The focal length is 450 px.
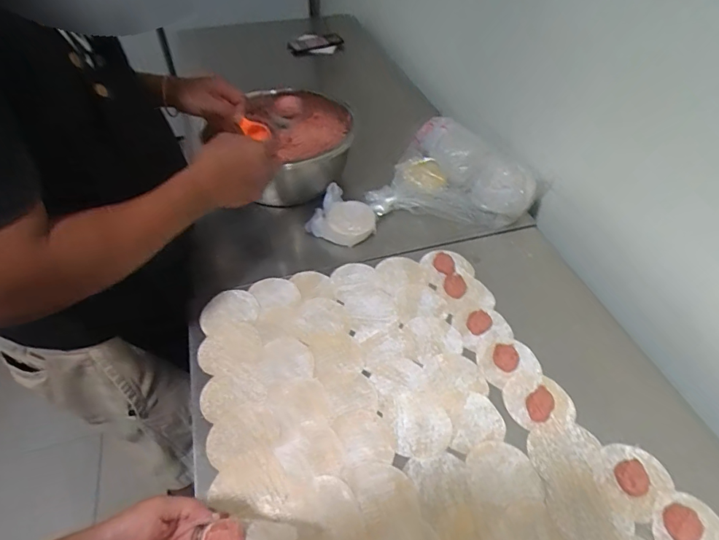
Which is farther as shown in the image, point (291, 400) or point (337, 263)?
point (337, 263)

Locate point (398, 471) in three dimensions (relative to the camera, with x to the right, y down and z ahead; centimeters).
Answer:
(4.5, 23.2, 52.0)

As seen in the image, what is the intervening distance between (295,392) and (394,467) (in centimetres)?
15.6

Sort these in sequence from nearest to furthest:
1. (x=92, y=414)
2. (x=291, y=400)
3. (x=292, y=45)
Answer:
1. (x=291, y=400)
2. (x=92, y=414)
3. (x=292, y=45)

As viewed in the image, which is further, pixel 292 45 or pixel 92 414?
pixel 292 45

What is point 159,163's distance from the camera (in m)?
0.833

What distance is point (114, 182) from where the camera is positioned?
87.7 cm

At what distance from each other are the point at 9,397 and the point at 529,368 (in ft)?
5.482

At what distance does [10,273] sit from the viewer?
1.365 feet

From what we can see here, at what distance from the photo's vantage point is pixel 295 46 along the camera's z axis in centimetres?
139.2

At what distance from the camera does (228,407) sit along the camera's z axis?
1.865ft

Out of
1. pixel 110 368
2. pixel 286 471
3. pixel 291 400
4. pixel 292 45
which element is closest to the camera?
pixel 286 471

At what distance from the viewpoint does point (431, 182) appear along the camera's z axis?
2.607 ft

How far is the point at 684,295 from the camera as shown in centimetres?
71.0

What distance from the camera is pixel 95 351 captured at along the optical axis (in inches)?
25.78

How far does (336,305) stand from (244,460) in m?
0.251

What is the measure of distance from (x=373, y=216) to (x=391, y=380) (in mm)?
297

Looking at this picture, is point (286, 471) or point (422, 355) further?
point (422, 355)

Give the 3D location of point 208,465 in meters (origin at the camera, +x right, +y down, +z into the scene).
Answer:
(-0.176, 0.228, 0.525)

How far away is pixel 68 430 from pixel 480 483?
161.4cm

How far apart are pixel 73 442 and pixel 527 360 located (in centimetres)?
165.9

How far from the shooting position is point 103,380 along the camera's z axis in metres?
0.686

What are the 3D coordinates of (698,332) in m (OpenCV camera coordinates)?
(0.534, 0.098, 0.708)
